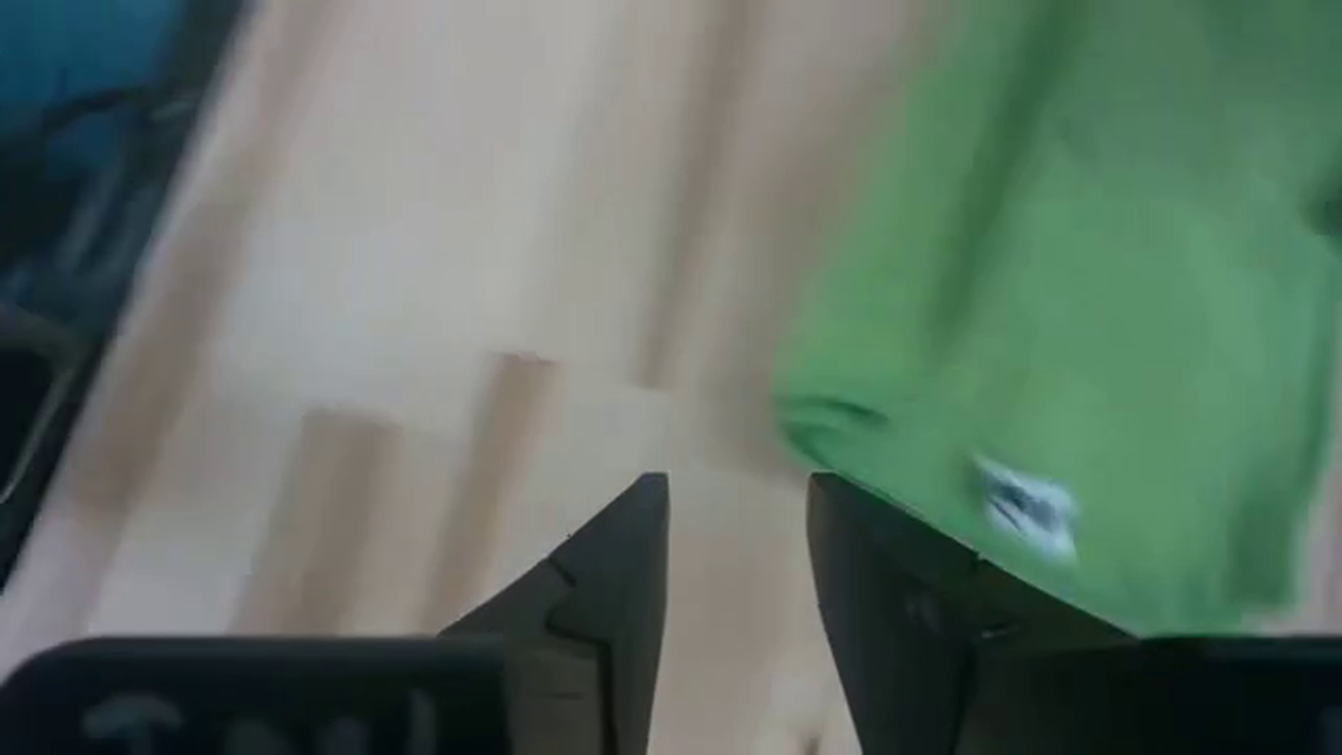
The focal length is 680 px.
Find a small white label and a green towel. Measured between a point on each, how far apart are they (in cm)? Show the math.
Small white label: at (1032, 506), depth ≈ 17.3 cm
Green towel: at (1055, 376), depth ≈ 18.1 cm
Gap in the image plane ≈ 3.5 cm
Depth gap = 18.1 - 17.3 = 0.8 cm
Total distance = sqrt(gap in the image plane^2 + depth gap^2) = sqrt(3.5^2 + 0.8^2) = 3.6 cm
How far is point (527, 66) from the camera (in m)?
0.204
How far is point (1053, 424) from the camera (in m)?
0.179
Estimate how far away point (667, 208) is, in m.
0.195
